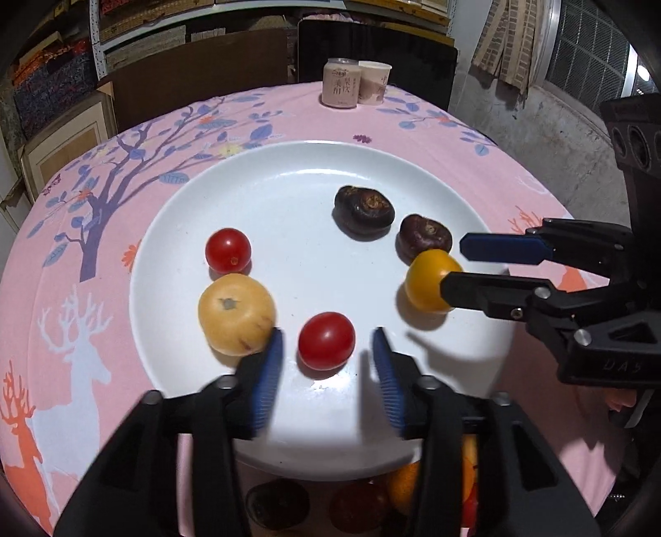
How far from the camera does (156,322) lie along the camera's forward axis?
118 mm

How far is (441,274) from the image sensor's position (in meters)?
0.13

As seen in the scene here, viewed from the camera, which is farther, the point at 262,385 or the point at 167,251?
the point at 167,251

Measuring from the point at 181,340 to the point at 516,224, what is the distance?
13.36 inches

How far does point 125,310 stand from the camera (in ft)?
0.48

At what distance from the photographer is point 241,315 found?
116 millimetres

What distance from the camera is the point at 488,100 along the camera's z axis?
1.04 m

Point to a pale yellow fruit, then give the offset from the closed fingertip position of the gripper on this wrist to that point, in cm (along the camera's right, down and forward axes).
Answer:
(236,314), offset (-4.2, -1.5, -1.6)

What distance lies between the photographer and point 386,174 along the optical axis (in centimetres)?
22.3

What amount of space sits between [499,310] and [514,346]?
0.10m

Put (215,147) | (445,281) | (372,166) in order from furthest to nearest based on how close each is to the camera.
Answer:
(215,147)
(372,166)
(445,281)

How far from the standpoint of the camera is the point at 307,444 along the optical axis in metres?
0.10

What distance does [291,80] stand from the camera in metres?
0.96

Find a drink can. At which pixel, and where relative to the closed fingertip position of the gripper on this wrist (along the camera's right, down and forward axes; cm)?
[340, 83], offset (2.3, -34.9, 20.7)

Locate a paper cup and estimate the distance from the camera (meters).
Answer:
[374,83], 0.362 meters

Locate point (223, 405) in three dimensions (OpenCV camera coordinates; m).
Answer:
(-0.032, 0.041, 0.065)

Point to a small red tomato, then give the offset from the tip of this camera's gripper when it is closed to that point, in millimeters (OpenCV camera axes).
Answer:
(228, 251), offset (-59, -47, 14)

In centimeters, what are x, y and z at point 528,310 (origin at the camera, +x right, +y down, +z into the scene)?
(8.0, 1.5, 7.6)

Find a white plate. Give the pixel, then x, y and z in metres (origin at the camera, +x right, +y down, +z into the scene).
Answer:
(289,174), at (-0.034, -0.090, 0.220)

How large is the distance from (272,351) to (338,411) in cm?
5.4

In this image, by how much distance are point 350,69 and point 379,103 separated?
0.11 metres

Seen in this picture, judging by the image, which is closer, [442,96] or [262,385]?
[262,385]
